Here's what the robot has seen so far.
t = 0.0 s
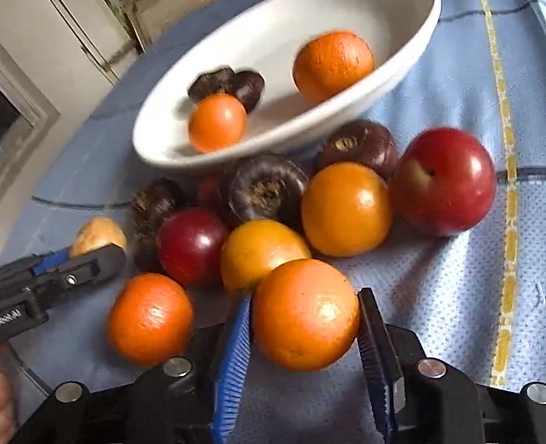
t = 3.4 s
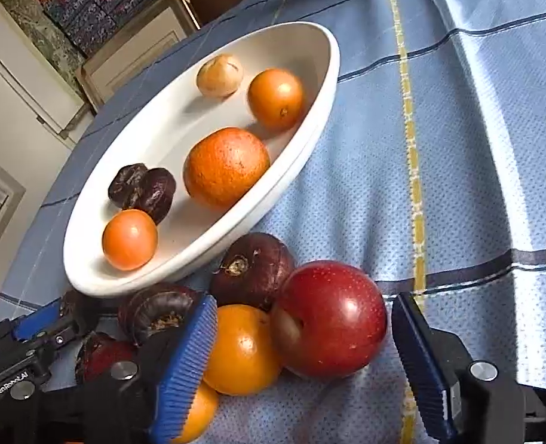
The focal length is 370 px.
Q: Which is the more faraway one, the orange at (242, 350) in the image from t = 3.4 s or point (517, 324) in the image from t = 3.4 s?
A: the orange at (242, 350) in the image from t = 3.4 s
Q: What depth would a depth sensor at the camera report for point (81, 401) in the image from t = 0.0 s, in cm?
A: about 6.8 centimetres
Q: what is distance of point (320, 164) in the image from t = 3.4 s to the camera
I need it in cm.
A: about 20.1 centimetres
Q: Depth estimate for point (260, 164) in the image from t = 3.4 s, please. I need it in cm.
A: about 18.1 centimetres
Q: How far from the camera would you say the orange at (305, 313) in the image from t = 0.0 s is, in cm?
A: about 10.6 centimetres
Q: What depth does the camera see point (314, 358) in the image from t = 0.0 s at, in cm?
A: about 10.5 centimetres
